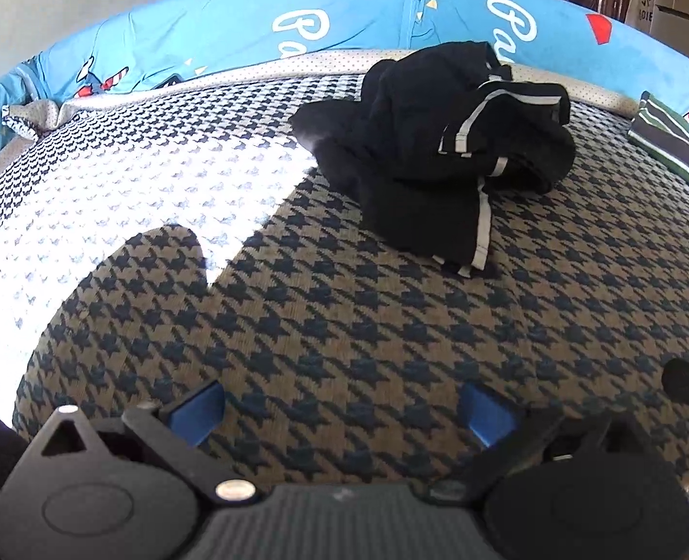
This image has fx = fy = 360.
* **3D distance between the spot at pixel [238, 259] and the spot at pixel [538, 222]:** 21 cm
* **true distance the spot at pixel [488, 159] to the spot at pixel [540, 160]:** 4 cm
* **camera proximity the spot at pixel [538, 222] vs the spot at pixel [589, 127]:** the spot at pixel [538, 222]
